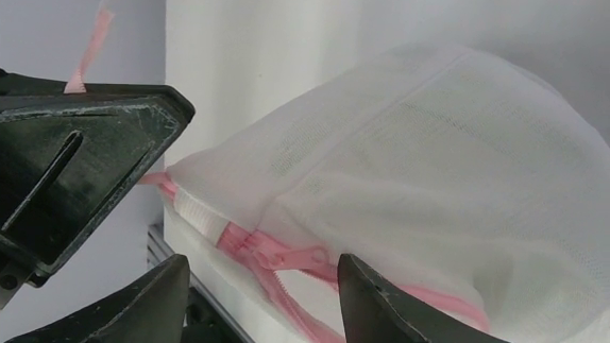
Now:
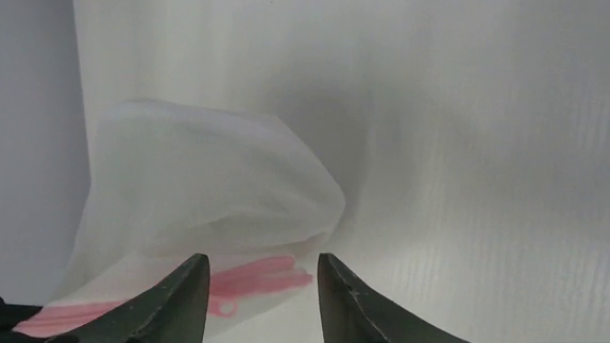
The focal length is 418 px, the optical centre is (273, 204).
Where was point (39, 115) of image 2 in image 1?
[118, 73]
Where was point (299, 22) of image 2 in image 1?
[474, 10]
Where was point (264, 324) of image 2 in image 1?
hidden
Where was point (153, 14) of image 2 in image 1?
out of view
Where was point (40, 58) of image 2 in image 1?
[125, 15]
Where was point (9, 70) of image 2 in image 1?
[93, 25]
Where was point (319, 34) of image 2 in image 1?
[502, 27]
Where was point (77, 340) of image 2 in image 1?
on the gripper
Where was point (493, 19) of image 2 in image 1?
out of view
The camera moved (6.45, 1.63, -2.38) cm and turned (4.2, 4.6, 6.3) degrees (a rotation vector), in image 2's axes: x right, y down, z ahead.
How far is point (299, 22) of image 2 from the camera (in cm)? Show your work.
Same point in image 1: (474, 10)
Lens distortion: small
With the camera's turn undone = (474, 10) rotated by (-4.2, -4.6, -6.3) degrees = (410, 34)
Shift in x = 410 − 299 = 111 px
Pixels from centre = 410 − 273 = 137 px
Depth = (focal length × move right − pixels from centre × move ahead) / shift = (418 × 6.45 − 137 × (-2.38)) / 111 = (2696.1 − (-326.06)) / 111 = 3022.16 / 111 = 27.2 cm
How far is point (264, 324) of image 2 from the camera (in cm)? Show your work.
Same point in image 1: hidden, so can't triangulate
Depth by eye ≈ 35.8 cm
